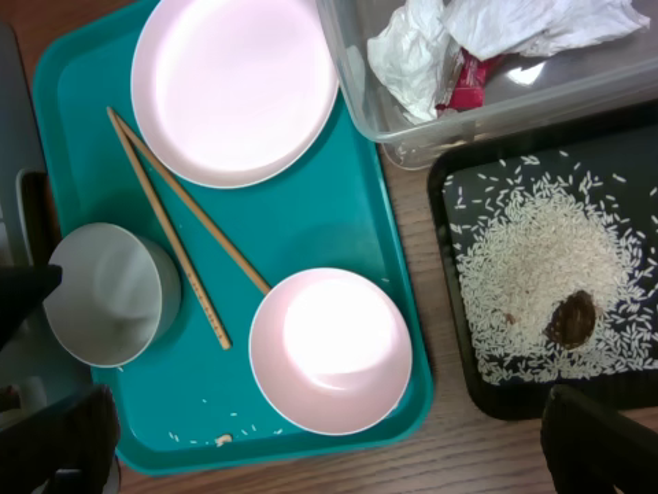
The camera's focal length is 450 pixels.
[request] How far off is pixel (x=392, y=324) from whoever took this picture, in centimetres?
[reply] Its depth is about 33.7 cm.
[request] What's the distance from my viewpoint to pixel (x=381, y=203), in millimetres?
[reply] Looks like 346 mm.
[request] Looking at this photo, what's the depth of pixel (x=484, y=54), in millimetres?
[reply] 288 mm.
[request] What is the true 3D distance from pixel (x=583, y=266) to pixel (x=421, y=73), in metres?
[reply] Close to 0.177 m.
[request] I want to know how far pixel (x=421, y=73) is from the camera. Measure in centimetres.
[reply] About 31.2 cm from the camera.
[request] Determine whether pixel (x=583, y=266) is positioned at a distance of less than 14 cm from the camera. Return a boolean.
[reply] false
